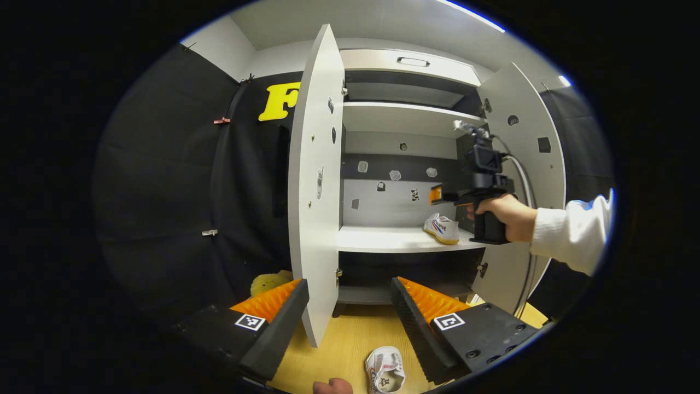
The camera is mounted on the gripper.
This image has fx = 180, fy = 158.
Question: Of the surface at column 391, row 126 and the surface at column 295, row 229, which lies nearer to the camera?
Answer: the surface at column 295, row 229

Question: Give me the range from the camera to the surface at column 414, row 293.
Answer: 111 mm

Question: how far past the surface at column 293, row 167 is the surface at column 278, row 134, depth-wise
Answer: 639 mm

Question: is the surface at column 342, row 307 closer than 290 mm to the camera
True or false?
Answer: false

